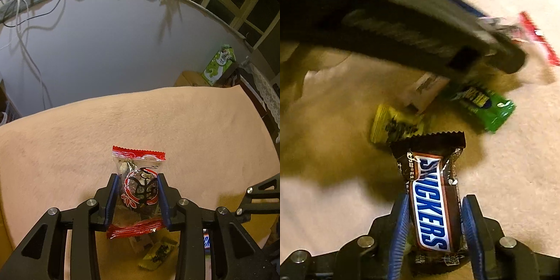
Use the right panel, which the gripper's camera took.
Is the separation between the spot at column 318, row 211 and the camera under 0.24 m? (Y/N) Y.
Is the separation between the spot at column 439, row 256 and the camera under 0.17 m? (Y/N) Y.
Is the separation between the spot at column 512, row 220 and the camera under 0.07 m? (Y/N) N.
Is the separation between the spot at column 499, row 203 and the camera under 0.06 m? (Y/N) N.
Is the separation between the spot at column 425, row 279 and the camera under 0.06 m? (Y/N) N.
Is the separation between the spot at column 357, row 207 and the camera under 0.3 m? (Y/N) Y.
